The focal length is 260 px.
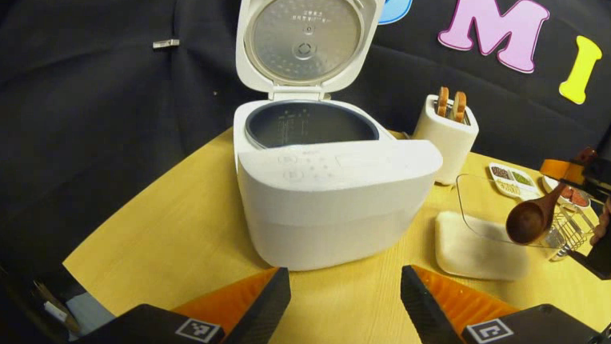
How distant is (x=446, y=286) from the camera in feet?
0.358

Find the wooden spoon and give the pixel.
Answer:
(533, 218)

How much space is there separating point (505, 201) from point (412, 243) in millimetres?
323

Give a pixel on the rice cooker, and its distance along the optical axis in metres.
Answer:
(325, 198), 0.223 metres

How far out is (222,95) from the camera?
0.869 meters

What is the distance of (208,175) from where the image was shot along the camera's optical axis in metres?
0.484

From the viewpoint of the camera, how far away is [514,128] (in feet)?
2.061

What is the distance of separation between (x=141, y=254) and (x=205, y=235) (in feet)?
0.381

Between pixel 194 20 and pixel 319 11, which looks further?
pixel 194 20

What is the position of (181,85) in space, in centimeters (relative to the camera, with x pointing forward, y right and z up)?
(80.7, -46.7, 34.3)

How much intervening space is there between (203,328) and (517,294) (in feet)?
1.528

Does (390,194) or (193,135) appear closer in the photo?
(390,194)

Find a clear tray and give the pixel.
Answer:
[481, 214]

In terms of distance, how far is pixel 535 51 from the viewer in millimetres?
461

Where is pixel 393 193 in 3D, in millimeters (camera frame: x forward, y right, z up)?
(242, 87, -25)

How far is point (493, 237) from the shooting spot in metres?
0.362

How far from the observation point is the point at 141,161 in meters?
0.795

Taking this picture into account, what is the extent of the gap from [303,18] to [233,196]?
0.367m

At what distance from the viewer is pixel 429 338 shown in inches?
3.31

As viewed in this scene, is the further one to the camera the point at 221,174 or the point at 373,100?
the point at 373,100

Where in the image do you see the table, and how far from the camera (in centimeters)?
(165,238), 34.6 centimeters
